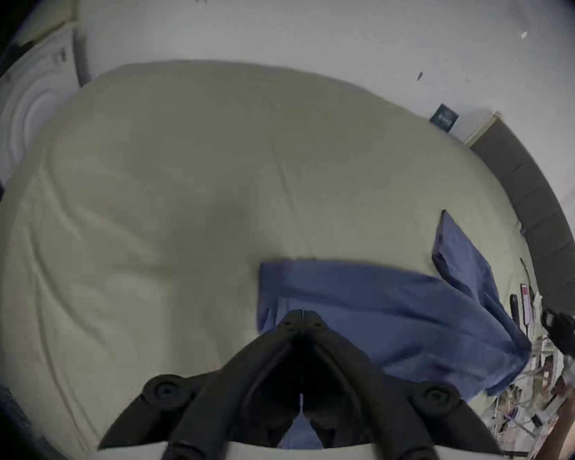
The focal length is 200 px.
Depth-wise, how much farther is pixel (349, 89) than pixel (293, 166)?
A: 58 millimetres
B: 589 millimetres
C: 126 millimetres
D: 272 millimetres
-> D
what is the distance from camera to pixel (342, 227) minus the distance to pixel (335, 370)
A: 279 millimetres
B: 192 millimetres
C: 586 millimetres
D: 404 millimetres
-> B
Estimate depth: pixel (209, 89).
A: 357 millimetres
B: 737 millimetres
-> A
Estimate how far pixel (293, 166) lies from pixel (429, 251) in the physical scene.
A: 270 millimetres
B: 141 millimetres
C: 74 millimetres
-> A
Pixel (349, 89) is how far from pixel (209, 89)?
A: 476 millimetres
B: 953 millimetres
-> A
